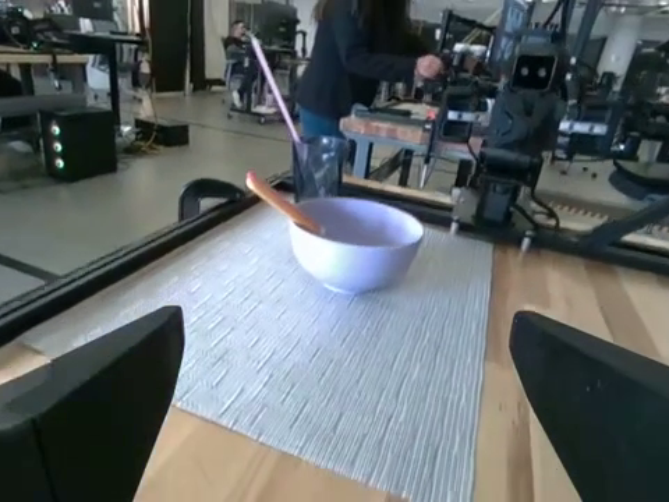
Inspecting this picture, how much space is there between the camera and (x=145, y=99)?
4.285 meters

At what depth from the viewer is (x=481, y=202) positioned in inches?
28.94

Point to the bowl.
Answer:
(357, 240)

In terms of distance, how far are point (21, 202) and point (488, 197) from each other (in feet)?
8.498

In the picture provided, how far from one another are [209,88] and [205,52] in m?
0.368

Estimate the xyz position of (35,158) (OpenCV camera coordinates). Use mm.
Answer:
(-2144, -665, 3127)

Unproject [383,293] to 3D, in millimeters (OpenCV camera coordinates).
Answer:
(54, 47, 503)

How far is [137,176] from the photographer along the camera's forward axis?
9.828 feet

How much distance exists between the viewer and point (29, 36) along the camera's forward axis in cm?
272.1

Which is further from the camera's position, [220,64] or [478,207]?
[220,64]

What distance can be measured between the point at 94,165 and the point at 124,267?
119.37 inches

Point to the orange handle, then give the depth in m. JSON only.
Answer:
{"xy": [282, 202], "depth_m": 0.510}

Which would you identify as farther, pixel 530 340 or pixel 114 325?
pixel 114 325

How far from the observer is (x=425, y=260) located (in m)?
0.596

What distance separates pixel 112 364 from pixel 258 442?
0.253 meters

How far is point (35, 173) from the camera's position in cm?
285.9

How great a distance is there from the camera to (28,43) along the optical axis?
271.6 cm

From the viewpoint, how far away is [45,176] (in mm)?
2836
